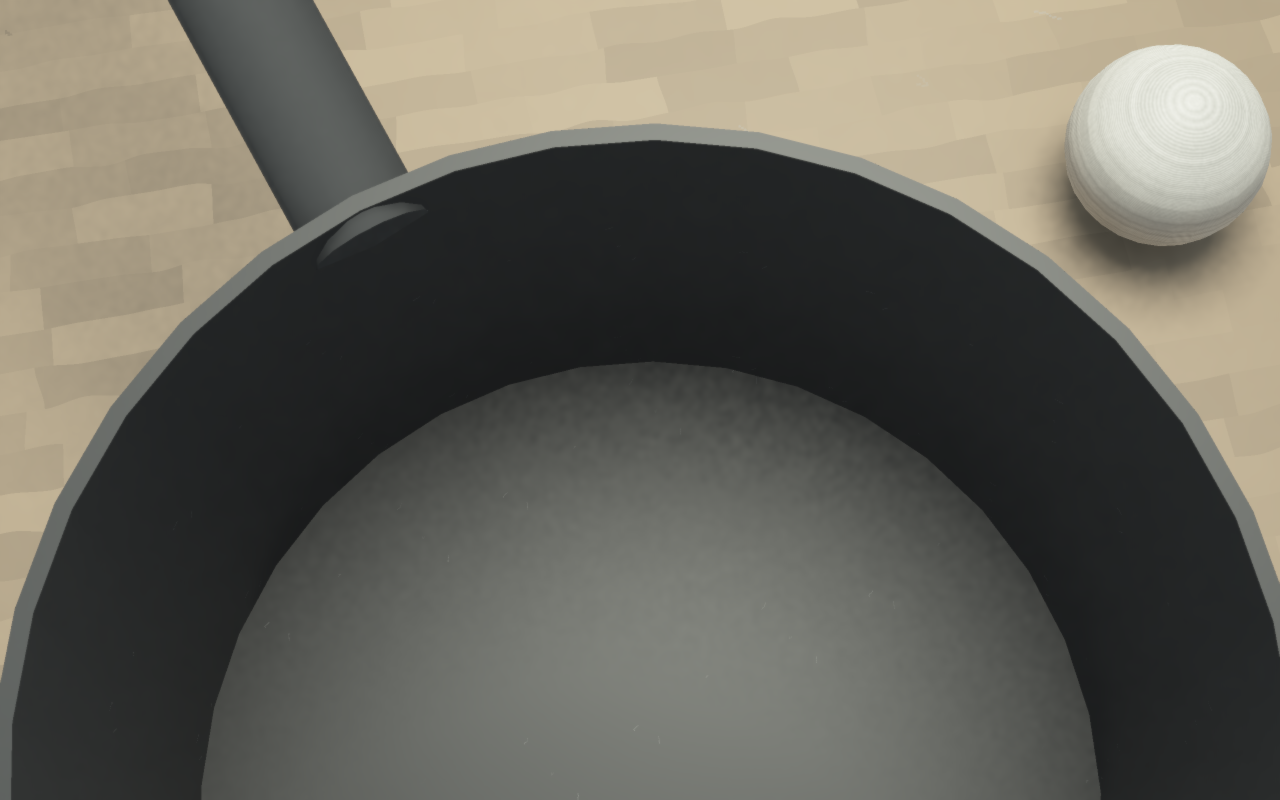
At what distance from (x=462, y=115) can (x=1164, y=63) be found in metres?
0.159

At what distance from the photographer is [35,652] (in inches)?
11.30

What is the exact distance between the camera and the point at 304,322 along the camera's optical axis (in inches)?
12.87

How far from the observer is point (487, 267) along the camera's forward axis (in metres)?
0.347

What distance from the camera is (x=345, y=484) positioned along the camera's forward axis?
1.327 feet

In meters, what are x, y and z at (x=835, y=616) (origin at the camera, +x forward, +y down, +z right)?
(0.396, 0.046, 0.042)

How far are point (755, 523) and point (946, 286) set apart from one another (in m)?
0.093

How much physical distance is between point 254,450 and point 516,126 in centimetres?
12.0

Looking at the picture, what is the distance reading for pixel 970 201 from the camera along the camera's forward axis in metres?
0.428

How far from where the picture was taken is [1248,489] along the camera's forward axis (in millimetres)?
408

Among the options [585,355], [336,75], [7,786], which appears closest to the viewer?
[7,786]

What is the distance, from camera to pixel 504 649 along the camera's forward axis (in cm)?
39.4

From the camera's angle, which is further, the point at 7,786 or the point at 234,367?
the point at 234,367

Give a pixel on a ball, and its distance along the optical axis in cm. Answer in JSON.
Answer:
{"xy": [1168, 145], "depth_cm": 38.7}

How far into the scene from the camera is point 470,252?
0.338 metres

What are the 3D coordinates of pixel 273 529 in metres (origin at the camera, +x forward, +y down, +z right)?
(0.385, 0.027, -0.076)

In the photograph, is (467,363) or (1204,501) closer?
(1204,501)
